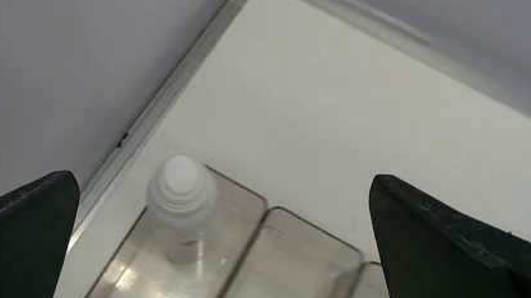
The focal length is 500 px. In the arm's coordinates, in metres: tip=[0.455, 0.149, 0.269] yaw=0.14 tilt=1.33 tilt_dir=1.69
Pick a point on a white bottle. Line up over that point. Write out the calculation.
White bottle: at (184, 194)
Spot straight below the gripper: (199, 292)
Offset right in the image ~ -0.013 m
Offset up in the image ~ 0.029 m
Image right, in the arm's axes = (cos(yaw), sin(yaw)) = (cos(0.14), sin(0.14)) = (0.990, 0.140)
Image up, in the arm's axes = (-sin(yaw), cos(yaw)) = (-0.140, 0.990)
Move = offset right * image right + offset up * image up = -0.013 * (0.990, 0.140) + 0.029 * (-0.140, 0.990) = (-0.017, 0.027) m
New position = tip + move = (0.455, 0.149) + (-0.017, 0.027) = (0.438, 0.176) m
Distance to move = sqrt((-0.017)**2 + 0.027**2) = 0.032 m
Lined up before the move (within 0.02 m)? 0.032 >= 0.02, so no
